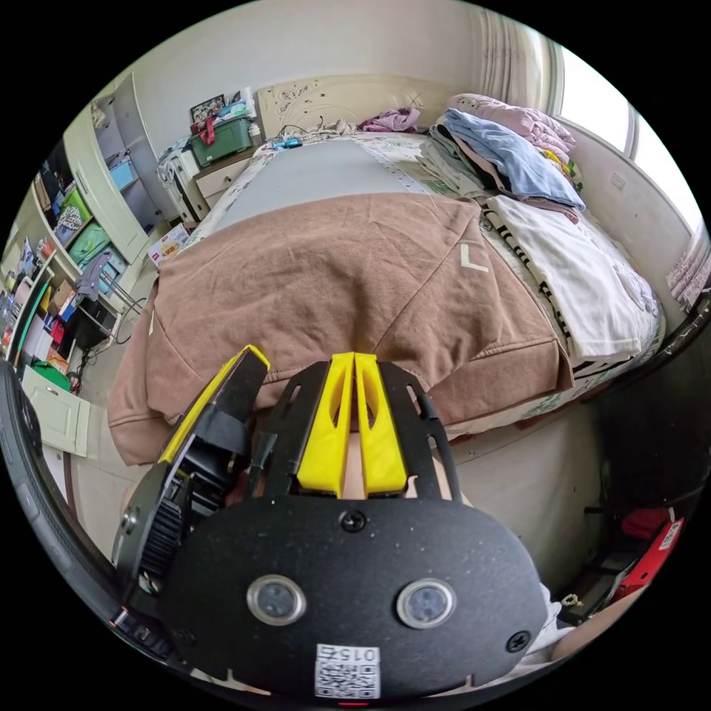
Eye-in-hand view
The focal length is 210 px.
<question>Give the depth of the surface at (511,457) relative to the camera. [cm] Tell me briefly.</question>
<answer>From the lens, the surface at (511,457) is about 63.3 cm away.</answer>
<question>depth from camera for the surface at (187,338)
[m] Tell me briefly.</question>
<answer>In camera coordinates, the surface at (187,338) has a depth of 0.207 m.</answer>
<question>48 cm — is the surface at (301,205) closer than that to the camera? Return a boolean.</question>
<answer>True</answer>
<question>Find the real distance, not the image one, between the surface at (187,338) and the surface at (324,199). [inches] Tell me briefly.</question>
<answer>The straight-line distance between the surface at (187,338) and the surface at (324,199) is 13.2 in.</answer>
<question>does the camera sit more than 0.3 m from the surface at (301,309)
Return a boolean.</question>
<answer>False</answer>
